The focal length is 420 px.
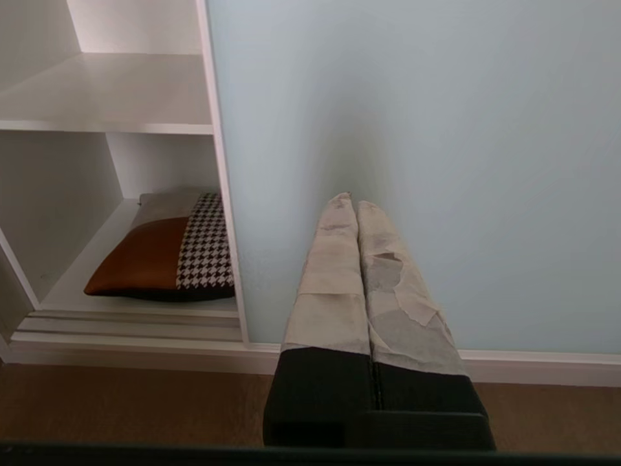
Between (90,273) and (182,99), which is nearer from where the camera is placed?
(182,99)

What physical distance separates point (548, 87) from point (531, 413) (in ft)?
2.230

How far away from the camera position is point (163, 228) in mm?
1029

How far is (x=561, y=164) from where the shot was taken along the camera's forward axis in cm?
62.8

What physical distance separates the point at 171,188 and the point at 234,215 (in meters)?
0.720

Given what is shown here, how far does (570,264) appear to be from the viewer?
74.1 centimetres

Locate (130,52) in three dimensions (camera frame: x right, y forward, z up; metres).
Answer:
(-0.470, 1.090, 0.472)

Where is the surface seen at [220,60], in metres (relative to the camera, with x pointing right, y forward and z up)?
(-0.121, 0.562, 0.233)

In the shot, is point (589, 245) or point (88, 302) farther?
point (88, 302)

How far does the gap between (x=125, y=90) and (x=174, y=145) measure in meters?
0.409

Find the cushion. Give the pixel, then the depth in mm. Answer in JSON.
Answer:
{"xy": [163, 250], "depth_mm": 972}

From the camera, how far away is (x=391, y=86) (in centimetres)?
57.1

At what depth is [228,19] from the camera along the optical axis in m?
0.532

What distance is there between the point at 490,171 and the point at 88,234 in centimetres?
105.4

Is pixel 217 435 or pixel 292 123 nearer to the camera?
pixel 292 123

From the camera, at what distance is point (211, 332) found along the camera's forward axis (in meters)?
0.939

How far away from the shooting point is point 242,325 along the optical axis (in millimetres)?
873

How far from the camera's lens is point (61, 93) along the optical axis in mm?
832
